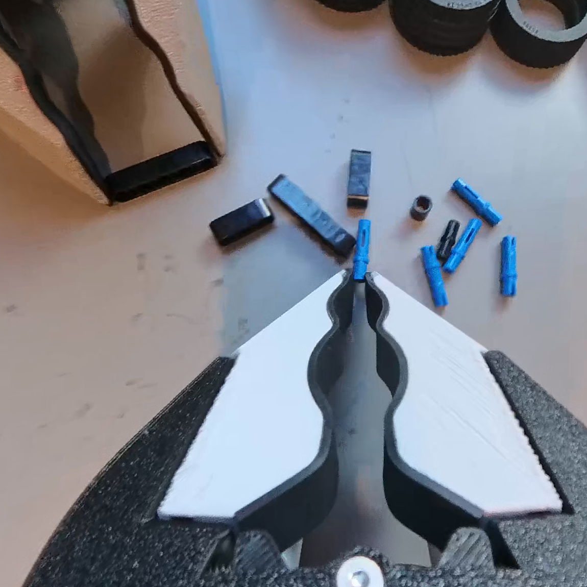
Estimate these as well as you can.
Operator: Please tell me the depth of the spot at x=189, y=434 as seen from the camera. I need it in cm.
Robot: 7.9 cm
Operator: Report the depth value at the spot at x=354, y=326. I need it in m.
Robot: 0.152 m
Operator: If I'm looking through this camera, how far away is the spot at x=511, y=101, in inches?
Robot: 6.6 in
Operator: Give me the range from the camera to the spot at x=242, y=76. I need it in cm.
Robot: 18.0 cm
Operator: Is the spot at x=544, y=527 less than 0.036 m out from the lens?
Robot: nope
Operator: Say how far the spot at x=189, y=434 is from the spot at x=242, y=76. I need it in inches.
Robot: 6.0 in
